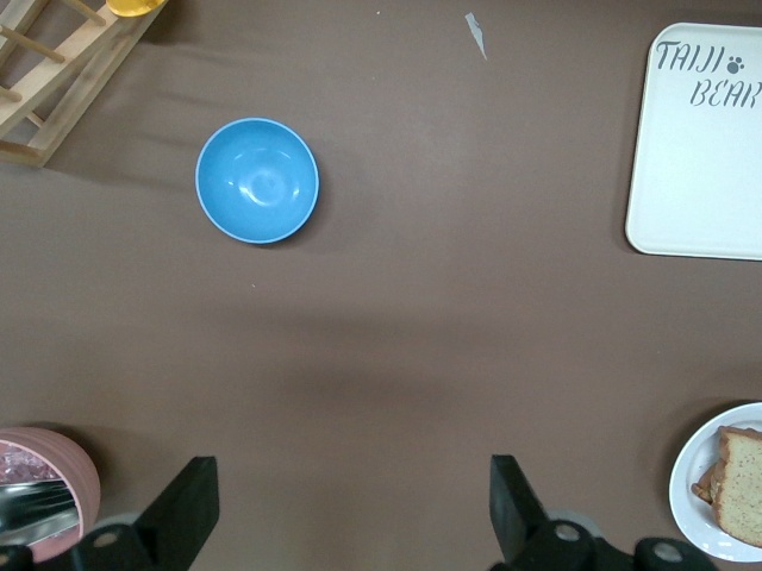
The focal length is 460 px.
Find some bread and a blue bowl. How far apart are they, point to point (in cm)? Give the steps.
Bread: at (729, 487), depth ~ 56.2 cm
Blue bowl: at (257, 183), depth ~ 54.0 cm
Offset across the image ~ 67.9 cm
Depth offset = 56.2 - 54.0 = 2.2 cm
Total distance = sqrt(offset across the image**2 + depth offset**2) = sqrt(67.9**2 + 2.2**2) = 67.9 cm
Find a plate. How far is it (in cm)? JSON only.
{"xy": [694, 516], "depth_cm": 60.6}
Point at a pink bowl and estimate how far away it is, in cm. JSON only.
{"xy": [51, 446], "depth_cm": 52.8}
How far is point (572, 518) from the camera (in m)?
0.62
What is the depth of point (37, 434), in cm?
54.0
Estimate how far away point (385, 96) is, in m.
0.54
